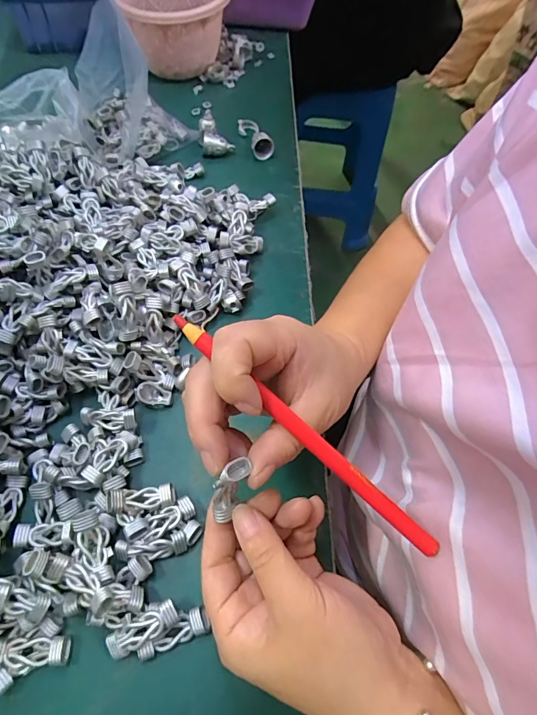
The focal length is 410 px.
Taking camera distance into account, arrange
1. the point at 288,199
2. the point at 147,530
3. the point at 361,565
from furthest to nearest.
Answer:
the point at 288,199
the point at 361,565
the point at 147,530

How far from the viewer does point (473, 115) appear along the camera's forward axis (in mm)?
1660

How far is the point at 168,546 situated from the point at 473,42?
2007 mm

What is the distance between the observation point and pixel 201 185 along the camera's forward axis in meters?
0.48

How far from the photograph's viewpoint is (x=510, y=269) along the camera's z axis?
0.21m

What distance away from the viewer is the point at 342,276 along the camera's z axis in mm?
1463

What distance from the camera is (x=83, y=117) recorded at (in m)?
0.46

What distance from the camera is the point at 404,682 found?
0.19 metres

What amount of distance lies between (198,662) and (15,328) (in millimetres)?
268

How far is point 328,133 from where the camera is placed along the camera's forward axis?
1.41 metres

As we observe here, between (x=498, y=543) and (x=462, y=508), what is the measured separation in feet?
0.08

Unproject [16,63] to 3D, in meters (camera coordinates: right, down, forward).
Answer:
(-0.369, -0.428, 0.590)

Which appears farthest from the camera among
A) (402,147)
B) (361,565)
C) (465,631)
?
(402,147)

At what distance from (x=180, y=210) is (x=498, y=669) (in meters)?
0.38

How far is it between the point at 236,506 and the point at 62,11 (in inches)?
28.33

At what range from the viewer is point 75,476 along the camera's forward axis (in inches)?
10.79

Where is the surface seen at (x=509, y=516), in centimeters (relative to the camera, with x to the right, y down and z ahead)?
(11.0, 7.4, 19.6)

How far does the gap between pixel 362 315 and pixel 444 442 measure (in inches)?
3.87

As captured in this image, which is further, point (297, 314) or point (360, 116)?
point (360, 116)

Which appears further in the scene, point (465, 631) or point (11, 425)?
point (11, 425)

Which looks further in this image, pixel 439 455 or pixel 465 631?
pixel 439 455

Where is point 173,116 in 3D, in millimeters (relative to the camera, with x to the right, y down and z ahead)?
(-120, -298, 513)

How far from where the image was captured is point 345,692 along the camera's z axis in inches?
6.92
